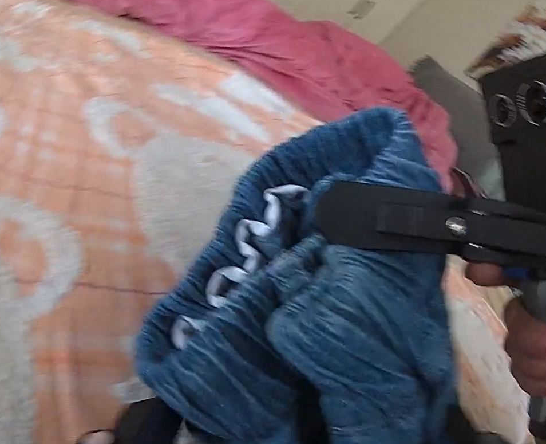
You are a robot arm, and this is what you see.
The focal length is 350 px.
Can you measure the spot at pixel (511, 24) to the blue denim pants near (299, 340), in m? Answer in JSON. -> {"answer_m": 2.806}
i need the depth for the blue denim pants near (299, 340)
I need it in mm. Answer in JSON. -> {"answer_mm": 80}
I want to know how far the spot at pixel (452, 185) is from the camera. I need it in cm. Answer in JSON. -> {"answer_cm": 138.1}
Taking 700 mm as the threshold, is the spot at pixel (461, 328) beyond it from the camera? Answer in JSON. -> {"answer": false}
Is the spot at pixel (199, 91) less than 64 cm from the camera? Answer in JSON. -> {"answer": true}
